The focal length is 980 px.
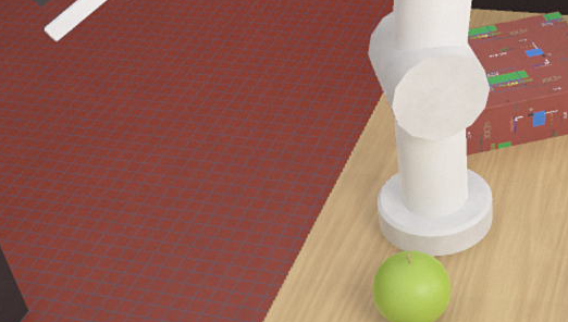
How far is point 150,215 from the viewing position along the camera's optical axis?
2343 millimetres

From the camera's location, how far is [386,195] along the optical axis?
3.392ft

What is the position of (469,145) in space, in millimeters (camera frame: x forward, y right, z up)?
(1117, 214, 18)

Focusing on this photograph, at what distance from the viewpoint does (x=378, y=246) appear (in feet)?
3.36

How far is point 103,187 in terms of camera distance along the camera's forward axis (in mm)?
2461

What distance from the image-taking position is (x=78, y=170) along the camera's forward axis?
99.83 inches

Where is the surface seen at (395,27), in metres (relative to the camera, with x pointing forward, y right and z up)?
(0.893, 0.102, 0.122)

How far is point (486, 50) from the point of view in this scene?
1.19m

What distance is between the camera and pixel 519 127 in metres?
1.11

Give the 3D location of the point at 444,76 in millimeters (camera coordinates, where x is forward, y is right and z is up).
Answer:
(878, 145, 76)

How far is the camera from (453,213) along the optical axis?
0.99 meters

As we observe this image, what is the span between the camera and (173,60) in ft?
9.57
